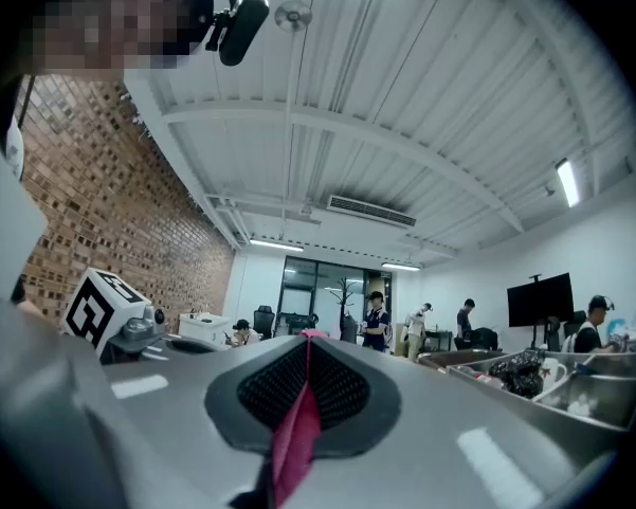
Q1. how far apart the point at (328, 360) and the point at (311, 356)
Report lengths in millimetres.
A1. 17 mm

Q2. Please tell me the depth of the point at (313, 343) as seen from the camera. Report lengths in millimetres.
A2. 97 mm

Q3. Find out if the point at (328, 360) is farther than 50 mm from the camera
True or false?
A3. true

Q4. how far away is the point at (262, 366) from the camera in this shot
Report lengths in millimetres.
A4. 64 mm

Q5. Where along the depth axis is the point at (311, 397), counting from the camera in millimetres?
A5. 91 mm

Q6. So which is further, the point at (277, 370) or the point at (311, 356)?
A6. the point at (311, 356)

Q7. how far is the point at (311, 397) from the point at (313, 343) in real life
Report lengths in millimetres.
A7. 43 mm

